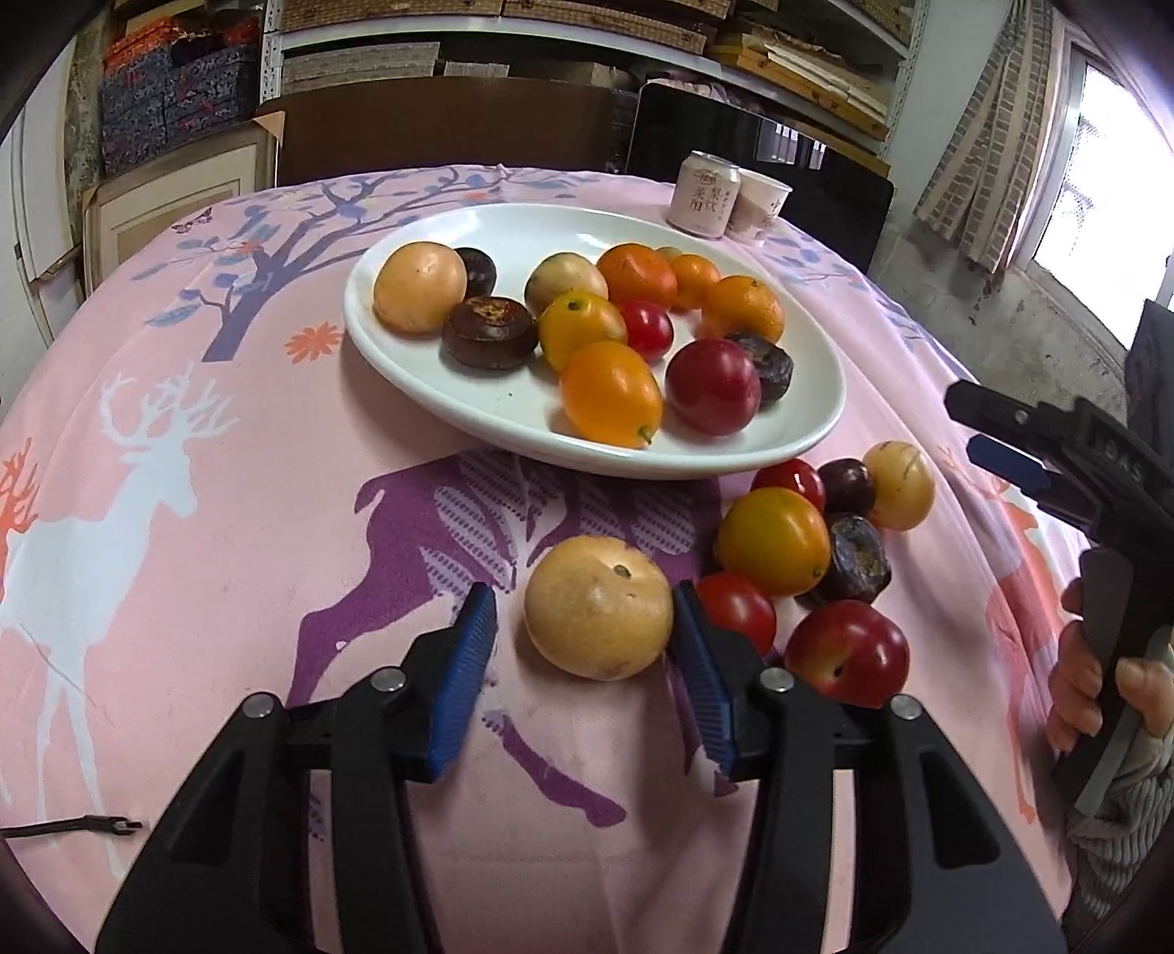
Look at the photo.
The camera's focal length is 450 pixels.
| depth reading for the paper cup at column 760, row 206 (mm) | 400 |
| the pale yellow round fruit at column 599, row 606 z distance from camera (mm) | 103 |
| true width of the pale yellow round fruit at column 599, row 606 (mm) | 38 |
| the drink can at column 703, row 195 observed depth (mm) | 380 |
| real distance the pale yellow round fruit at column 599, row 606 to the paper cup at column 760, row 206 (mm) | 487 |
